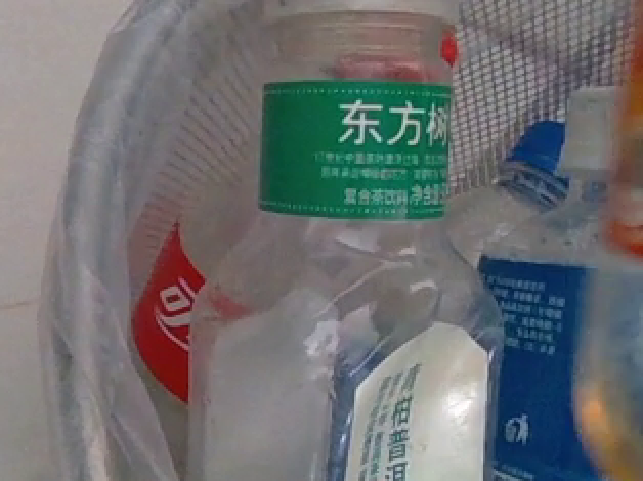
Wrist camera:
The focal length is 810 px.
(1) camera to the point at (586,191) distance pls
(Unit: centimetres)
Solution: 21 centimeters
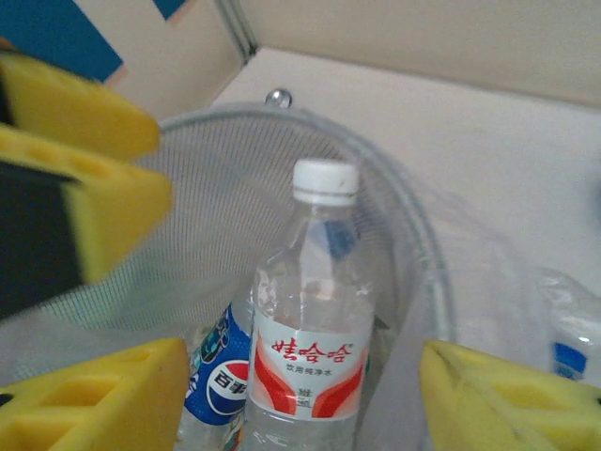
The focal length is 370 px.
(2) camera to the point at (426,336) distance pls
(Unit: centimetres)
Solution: 13 centimeters
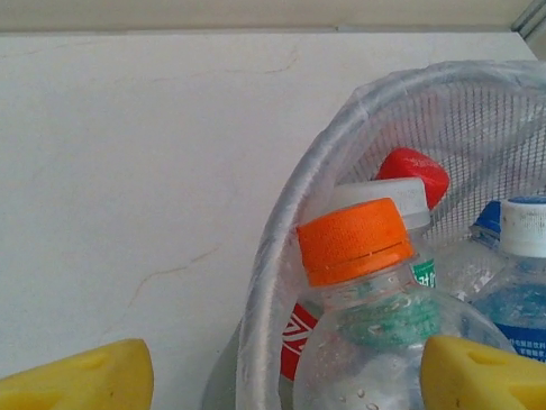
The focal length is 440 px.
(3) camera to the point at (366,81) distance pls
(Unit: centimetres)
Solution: 59 centimeters
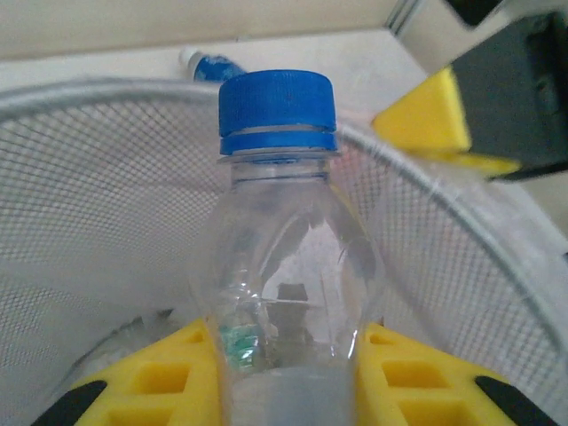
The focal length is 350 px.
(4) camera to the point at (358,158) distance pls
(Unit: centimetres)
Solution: 17 centimeters
